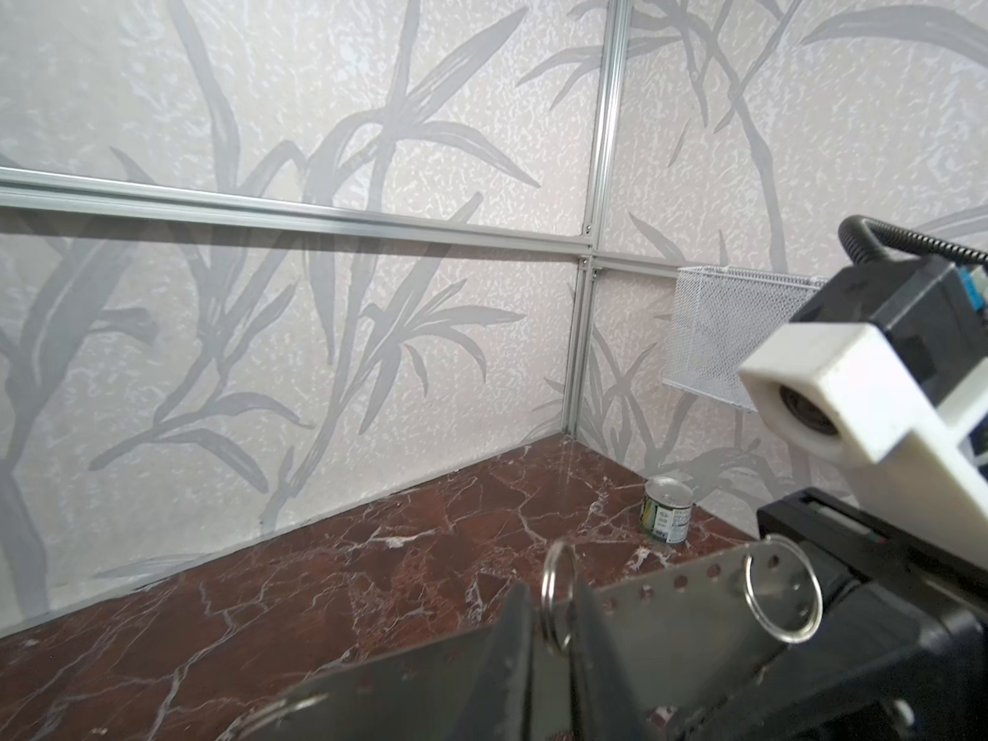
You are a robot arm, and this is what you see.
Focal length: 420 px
- Am I right that the small round tin can at (665, 518) is wider than 0.04 meters? (yes/no)
- Yes
